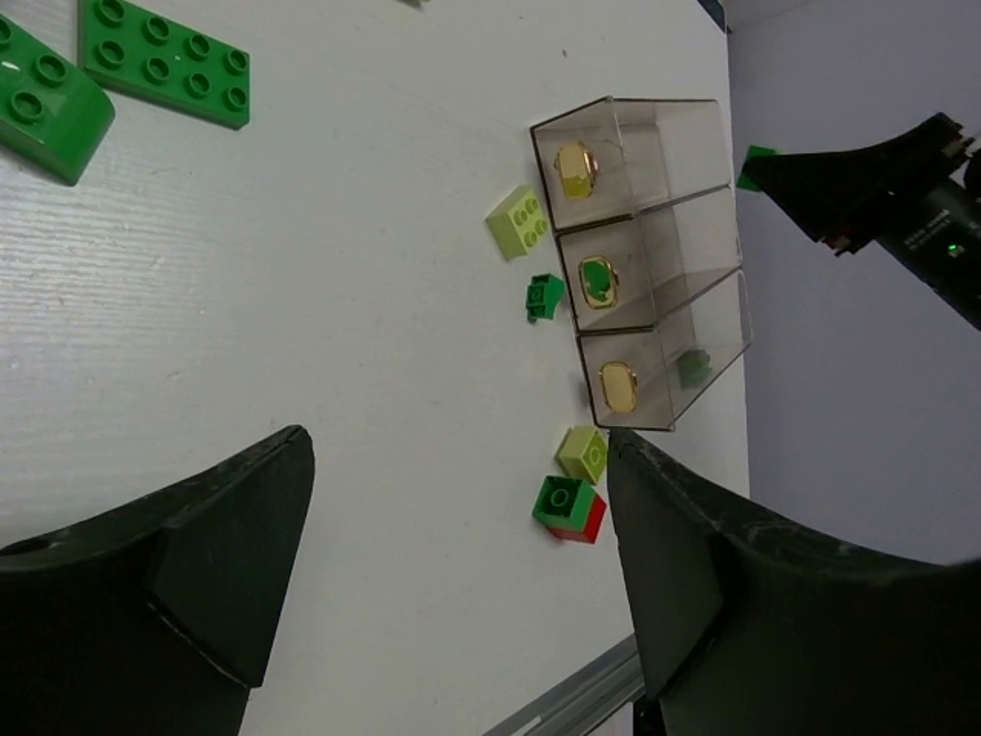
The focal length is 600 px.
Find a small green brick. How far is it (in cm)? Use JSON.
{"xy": [518, 223], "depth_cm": 38.7}
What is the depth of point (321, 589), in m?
0.292
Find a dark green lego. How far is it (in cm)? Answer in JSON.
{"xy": [141, 54], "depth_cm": 23.1}
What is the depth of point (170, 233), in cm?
24.5
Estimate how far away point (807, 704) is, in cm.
6.3
